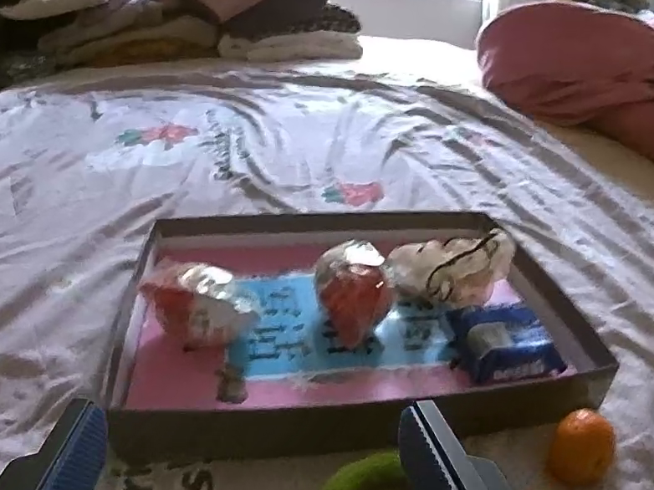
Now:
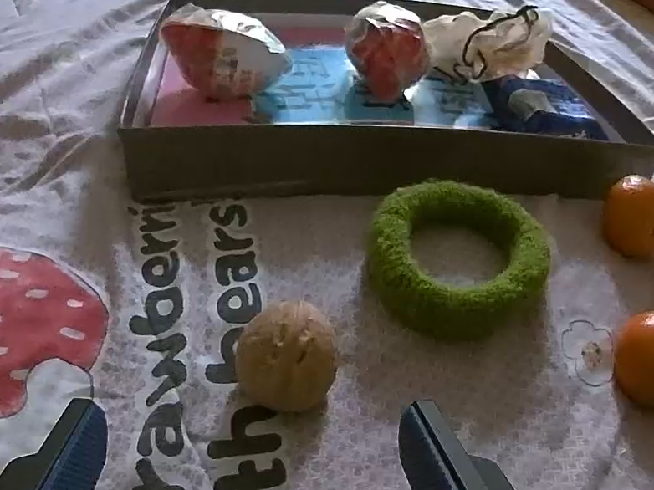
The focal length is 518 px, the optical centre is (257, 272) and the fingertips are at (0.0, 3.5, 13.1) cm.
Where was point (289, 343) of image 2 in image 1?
out of view
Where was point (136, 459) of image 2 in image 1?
out of view
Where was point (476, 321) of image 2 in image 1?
out of view
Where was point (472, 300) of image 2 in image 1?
out of view
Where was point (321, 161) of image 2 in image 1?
[279, 436]
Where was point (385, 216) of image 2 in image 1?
out of view
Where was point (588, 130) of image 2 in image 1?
[544, 358]
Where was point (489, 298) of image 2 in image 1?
out of view
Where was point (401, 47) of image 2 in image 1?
[361, 298]
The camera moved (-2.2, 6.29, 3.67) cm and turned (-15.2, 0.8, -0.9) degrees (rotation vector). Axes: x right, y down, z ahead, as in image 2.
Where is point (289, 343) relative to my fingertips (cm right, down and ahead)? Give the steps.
In image 1: out of view, so can't triangulate
Depth by eye ~ 15.3 cm
Right of the camera = (x - centre x) * depth / focal length = (289 - 257) * 15.3 / 518 = 0.9 cm
Down from the camera = (y - centre y) * depth / focal length = (343 - 272) * 15.3 / 518 = 2.1 cm
Offset = (right, down, depth) - fingertips = (0.9, 2.1, 15.3) - (0.0, 3.5, 13.1) = (0.9, -1.4, 2.2) cm
Would the fingertips close on that exact spot? no
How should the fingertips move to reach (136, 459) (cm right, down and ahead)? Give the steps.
In image 1: out of view, so can't triangulate
Depth by eye ~ 14.8 cm
Right of the camera ~ -3.7 cm
Down from the camera ~ 5.7 cm
Offset = (right, down, depth) - fingertips = (-3.7, 5.7, 14.8) - (0.0, 3.5, 13.1) = (-3.7, 2.2, 1.7) cm
Would the fingertips close on that exact spot? no
